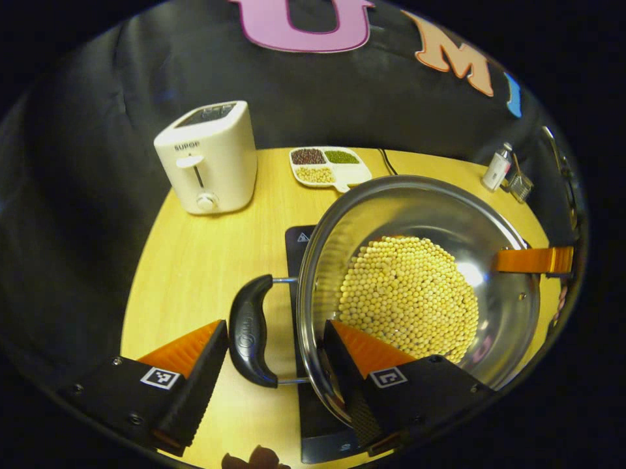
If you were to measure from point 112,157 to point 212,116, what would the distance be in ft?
0.861

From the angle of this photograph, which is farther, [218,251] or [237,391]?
[218,251]

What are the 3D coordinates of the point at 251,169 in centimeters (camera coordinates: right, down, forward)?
(-9.8, -12.4, 31.8)

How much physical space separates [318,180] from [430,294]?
0.271 m

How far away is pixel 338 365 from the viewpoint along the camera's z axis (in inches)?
3.72

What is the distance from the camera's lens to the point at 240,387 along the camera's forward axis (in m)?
0.153

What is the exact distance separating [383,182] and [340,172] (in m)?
0.232

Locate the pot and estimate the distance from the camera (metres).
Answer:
(418, 214), 0.202 metres

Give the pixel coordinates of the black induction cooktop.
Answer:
(299, 244)

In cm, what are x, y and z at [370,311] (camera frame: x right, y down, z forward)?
(5.4, 7.6, 17.1)

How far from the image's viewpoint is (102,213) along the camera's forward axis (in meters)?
0.274

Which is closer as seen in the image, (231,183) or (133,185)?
(231,183)

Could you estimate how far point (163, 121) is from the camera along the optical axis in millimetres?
322

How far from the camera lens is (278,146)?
458 millimetres

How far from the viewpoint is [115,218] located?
0.318m

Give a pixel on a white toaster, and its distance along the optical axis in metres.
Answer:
[207,158], 0.217 metres

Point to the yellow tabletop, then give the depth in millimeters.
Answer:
(203, 260), 249 millimeters

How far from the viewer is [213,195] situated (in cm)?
26.9

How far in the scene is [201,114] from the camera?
0.905 ft

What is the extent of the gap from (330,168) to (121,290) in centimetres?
56.4

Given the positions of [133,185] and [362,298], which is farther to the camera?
[133,185]
